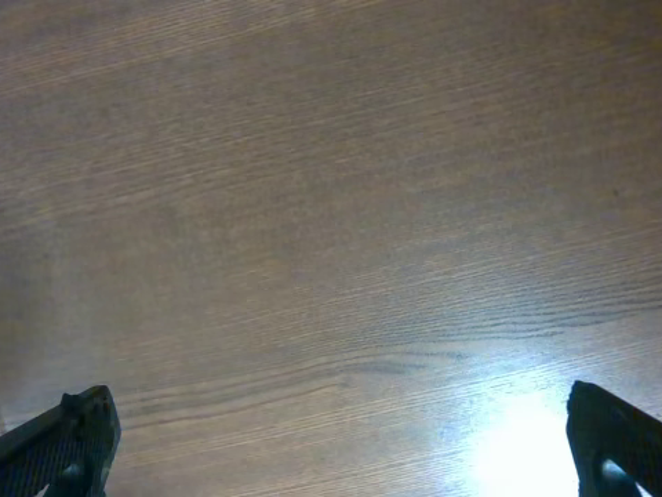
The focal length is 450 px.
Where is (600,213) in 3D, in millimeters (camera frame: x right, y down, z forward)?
(205, -27, 338)

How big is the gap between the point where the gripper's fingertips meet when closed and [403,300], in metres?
0.254

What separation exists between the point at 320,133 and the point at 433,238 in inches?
4.56

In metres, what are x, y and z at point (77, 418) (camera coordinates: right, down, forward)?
(-0.047, 0.032, 0.083)

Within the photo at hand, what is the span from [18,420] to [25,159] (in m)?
0.204

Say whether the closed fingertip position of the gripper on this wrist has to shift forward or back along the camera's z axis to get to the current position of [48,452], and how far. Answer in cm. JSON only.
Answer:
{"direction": "back", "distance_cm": 1.9}

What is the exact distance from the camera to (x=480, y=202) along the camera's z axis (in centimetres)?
33.8

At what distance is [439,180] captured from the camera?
0.336 meters

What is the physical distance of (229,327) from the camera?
1.130 feet

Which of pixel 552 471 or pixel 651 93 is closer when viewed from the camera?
pixel 651 93

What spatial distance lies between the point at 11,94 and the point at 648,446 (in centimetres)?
41.5

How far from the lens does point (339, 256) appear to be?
1.117 feet

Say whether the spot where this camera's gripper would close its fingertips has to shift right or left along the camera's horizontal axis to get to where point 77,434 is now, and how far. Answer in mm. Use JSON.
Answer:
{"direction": "left", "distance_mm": 47}

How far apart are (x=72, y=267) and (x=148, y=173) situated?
0.306 ft

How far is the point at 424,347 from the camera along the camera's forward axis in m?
0.346

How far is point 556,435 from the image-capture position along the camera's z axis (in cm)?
35.2

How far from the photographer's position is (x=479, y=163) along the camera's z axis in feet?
1.100

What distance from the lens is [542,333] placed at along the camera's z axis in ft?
1.133

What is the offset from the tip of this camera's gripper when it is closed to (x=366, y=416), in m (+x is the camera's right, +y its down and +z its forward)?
(0.028, 0.097, 0.255)

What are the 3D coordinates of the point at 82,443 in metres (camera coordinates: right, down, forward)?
(-0.047, 0.037, 0.084)

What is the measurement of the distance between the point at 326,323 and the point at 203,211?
126 millimetres

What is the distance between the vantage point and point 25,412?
1.145 feet

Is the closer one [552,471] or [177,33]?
[177,33]
